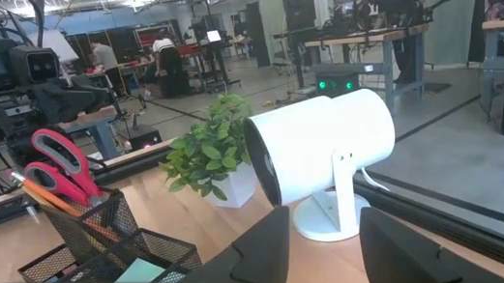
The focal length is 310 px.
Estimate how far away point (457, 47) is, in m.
4.349
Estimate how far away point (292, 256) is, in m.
0.365
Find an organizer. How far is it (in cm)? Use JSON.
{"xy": [92, 231], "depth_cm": 34.9}
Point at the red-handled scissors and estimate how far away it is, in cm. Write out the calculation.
Location: (83, 193)
Endpoints: (54, 192), (76, 147)
Size in the image = √((76 - 54)² + (192 - 147)²) = 50 px
Physical size ≈ 6.2 cm
Depth = focal length · physical size / size in the image = 310 · 6.2 / 50 = 38.4 cm
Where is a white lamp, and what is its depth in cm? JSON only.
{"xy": [324, 136], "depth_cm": 32.8}
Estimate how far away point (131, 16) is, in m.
4.092
